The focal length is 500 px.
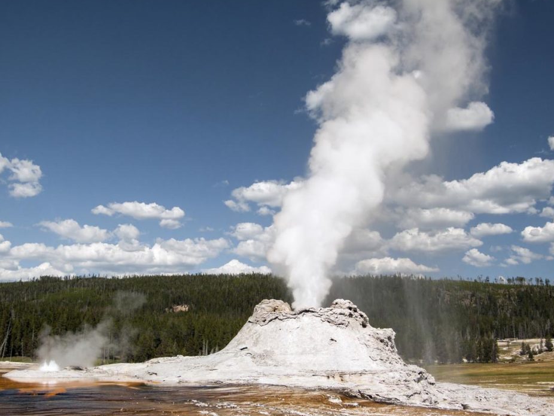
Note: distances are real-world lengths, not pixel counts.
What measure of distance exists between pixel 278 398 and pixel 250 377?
7.49 m

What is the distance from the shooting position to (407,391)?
96.7ft

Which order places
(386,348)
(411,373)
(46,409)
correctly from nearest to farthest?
(46,409)
(411,373)
(386,348)

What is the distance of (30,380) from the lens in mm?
37607

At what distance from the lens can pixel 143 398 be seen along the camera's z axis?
1054 inches

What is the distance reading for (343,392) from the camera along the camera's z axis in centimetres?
2896

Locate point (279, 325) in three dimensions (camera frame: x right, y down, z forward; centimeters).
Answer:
(21, 930, 3931)

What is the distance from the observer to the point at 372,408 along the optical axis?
2514 centimetres

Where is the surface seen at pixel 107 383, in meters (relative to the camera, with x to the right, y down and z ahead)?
(-12.15, 12.61, 35.48)

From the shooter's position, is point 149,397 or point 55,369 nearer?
point 149,397

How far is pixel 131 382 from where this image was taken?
36412 mm

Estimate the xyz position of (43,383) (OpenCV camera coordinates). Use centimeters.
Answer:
(-1700, 1281, 3595)

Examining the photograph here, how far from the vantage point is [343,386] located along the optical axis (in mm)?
30669

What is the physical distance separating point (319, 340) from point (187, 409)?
15.7 meters

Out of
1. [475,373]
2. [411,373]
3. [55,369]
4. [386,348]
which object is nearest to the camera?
[411,373]

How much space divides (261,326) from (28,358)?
54.6 metres

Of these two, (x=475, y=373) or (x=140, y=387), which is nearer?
(x=140, y=387)

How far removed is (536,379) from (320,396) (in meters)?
40.5

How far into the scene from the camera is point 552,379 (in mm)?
55400

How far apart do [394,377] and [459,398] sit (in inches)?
173

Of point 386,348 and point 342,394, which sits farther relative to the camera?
point 386,348

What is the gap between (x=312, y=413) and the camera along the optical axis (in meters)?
22.6

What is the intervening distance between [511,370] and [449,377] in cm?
1673
